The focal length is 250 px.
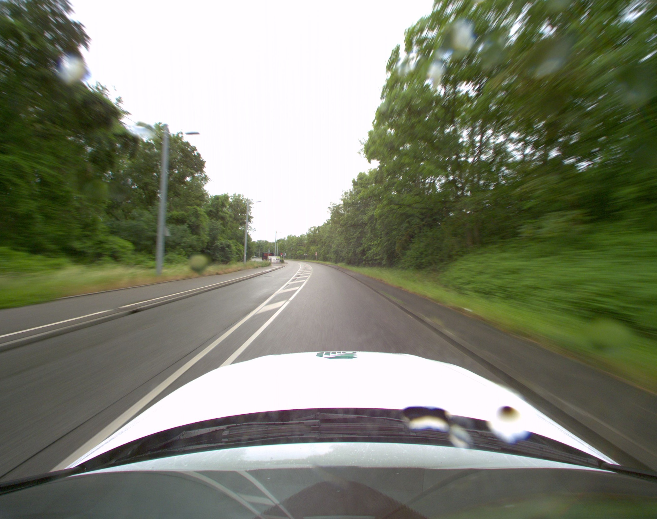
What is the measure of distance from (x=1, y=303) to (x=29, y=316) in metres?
1.45

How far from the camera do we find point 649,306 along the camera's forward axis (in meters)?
3.91

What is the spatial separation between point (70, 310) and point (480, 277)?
12.5 meters

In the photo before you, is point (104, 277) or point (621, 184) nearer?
point (621, 184)

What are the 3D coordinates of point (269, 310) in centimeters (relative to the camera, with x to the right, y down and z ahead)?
(-193, 157, 742)

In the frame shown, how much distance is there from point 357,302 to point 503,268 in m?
4.76

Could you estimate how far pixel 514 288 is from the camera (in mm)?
6708

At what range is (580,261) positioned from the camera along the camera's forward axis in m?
6.26

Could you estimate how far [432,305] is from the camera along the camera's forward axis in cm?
746

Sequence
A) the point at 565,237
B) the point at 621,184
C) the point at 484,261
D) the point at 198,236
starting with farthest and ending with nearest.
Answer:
the point at 198,236, the point at 484,261, the point at 565,237, the point at 621,184

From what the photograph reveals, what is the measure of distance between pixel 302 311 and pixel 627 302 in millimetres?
6701

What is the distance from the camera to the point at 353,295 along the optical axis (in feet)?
34.4

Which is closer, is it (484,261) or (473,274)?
(473,274)

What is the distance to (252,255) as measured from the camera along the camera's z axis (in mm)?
46609

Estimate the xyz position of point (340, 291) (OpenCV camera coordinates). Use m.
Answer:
(0.35, 1.56, 11.48)

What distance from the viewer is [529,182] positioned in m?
8.40

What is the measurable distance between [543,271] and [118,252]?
23662 mm

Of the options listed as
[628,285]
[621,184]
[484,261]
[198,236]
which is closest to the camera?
[628,285]

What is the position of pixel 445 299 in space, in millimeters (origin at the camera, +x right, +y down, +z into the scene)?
(3546, 1272, 7719)

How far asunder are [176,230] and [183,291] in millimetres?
15807

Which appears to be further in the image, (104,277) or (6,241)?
(6,241)

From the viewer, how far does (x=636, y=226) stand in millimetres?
7035

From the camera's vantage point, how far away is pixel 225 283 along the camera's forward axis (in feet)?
48.3
